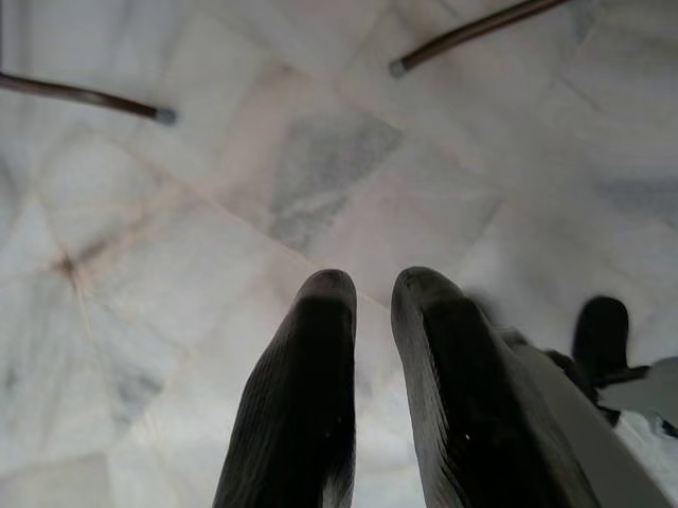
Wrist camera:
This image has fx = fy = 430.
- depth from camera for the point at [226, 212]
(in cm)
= 71.7
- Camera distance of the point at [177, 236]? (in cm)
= 72.9
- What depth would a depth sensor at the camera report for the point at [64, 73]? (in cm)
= 83.0
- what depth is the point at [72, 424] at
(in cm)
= 74.1
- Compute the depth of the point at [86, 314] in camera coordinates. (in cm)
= 74.5
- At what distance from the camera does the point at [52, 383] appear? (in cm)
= 74.7
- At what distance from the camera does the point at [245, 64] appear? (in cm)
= 75.9
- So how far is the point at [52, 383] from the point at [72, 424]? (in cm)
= 8.1
